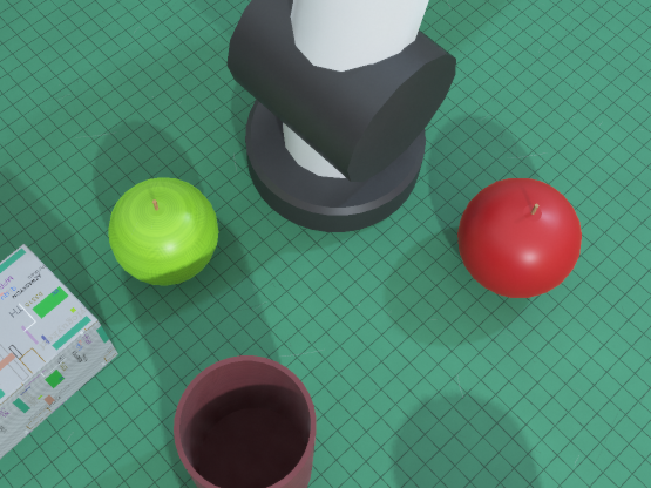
### depth from camera for the spot at <201, 438>
Answer in a sentence.
I'd estimate 536 mm.

### What's the distance from my viewpoint to the spot at <336, 36>? Tell me briefly.
Depth: 475 mm.

### What is the depth value of the spot at <344, 163>? Answer in a sentence.
It's roughly 514 mm from the lens.

